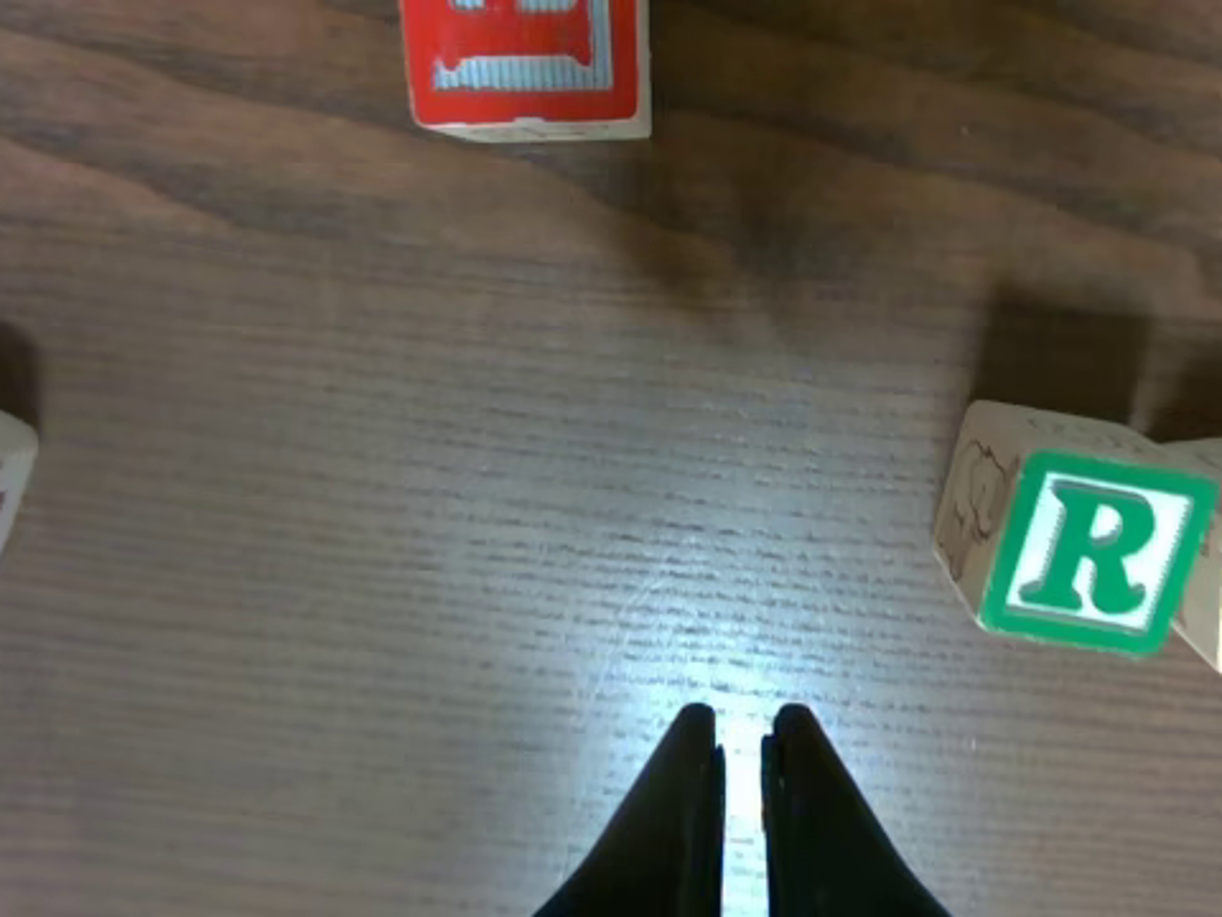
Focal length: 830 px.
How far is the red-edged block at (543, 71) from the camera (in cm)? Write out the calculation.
Physical span ≈ 3.0 cm
Opposite edges: (408, 71), (647, 71)
Span in the image = 647 - 408 = 239 px
Distance from the camera = focal length * physical span / span in the image = 830 * 3.0 / 239 = 10.4 cm
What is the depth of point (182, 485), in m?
0.148
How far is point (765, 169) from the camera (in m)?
0.134
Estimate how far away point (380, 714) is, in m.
0.163
